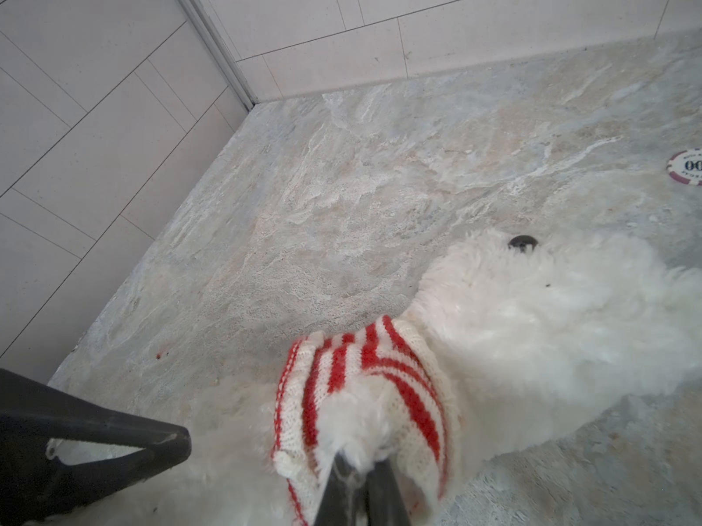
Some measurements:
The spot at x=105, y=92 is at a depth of 21.2 inches.
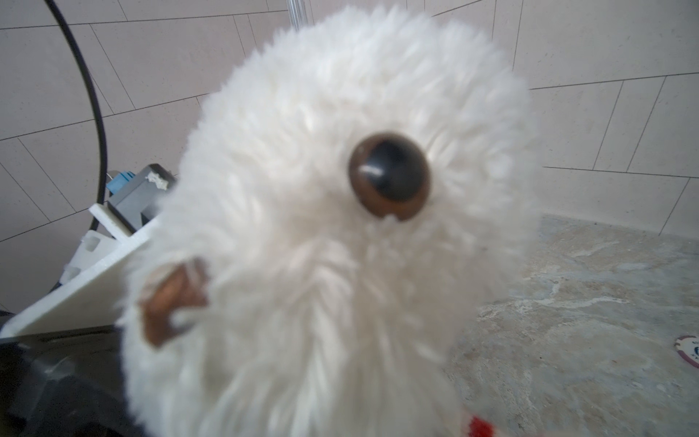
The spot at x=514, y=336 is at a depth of 11.2 inches.
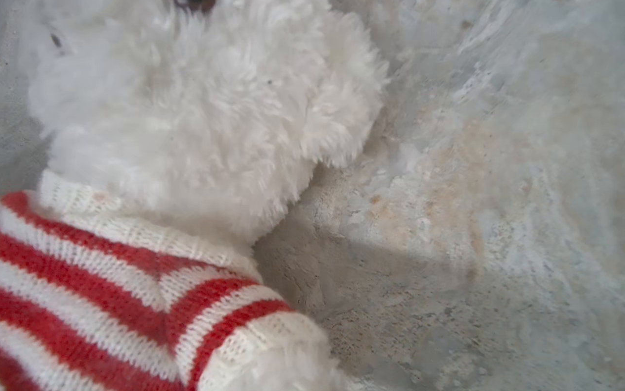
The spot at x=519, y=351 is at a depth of 4.7 inches.
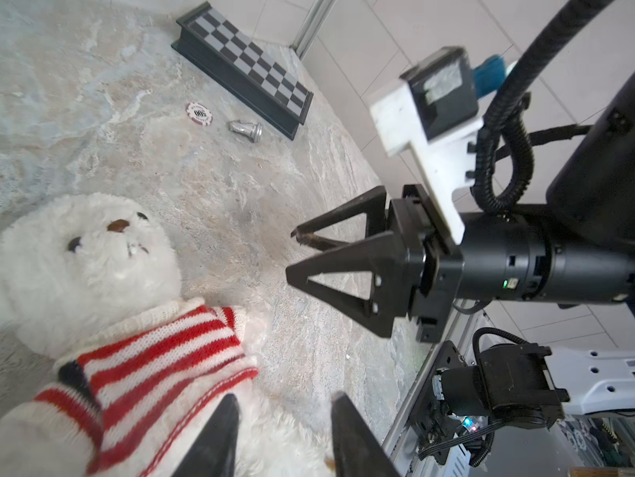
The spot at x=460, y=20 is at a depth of 22.9 inches.
